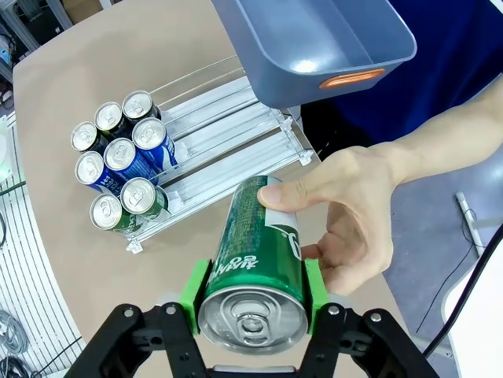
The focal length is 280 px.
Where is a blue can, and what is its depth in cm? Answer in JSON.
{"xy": [151, 138], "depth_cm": 39.2}
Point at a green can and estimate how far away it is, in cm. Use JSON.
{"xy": [252, 313], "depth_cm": 11.2}
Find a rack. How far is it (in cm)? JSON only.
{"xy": [231, 139], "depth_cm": 53.9}
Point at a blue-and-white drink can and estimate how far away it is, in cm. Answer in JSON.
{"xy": [122, 159], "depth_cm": 37.9}
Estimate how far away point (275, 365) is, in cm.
46.1
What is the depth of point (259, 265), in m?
0.12
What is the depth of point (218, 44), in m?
0.59
